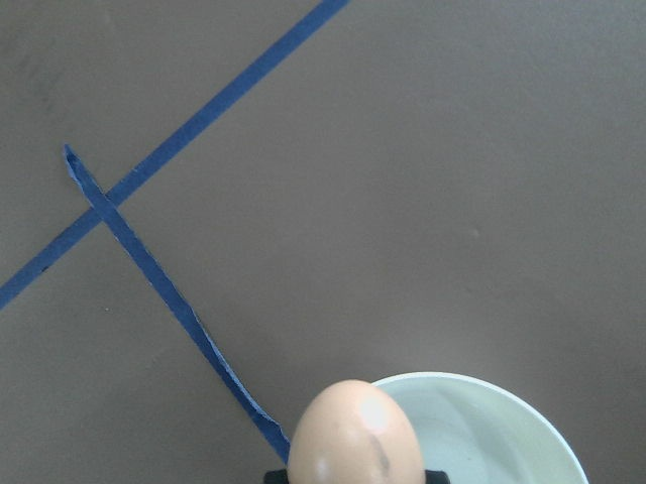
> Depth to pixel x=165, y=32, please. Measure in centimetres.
Roughly 26.0cm from the viewpoint.
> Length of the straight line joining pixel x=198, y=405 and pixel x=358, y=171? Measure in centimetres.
My estimate is 14.8cm.
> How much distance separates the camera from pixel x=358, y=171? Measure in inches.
Its depth is about 9.5in.
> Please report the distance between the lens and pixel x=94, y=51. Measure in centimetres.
Around 26.5cm.
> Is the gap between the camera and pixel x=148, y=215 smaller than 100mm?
No
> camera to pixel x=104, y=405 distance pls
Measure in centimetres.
Somewhere near 25.2cm.
